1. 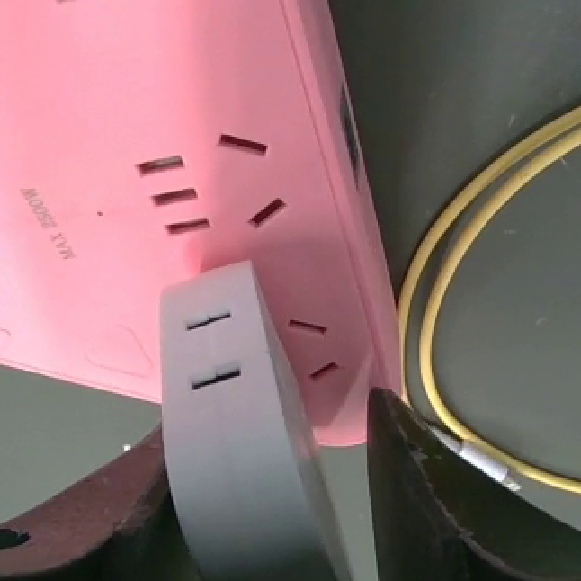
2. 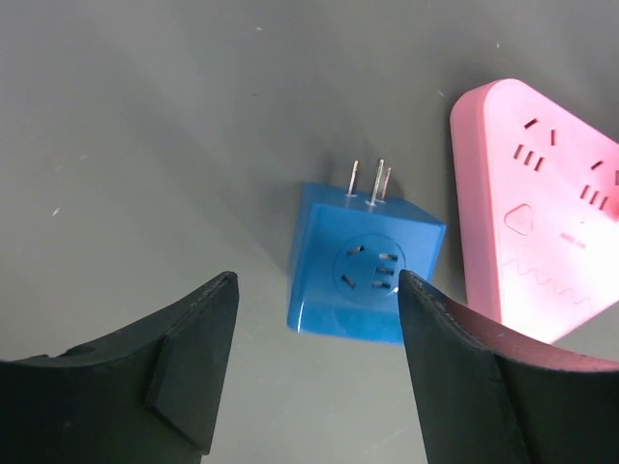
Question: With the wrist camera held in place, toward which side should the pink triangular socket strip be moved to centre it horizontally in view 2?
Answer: left

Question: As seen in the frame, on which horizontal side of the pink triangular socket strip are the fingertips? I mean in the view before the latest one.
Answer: right

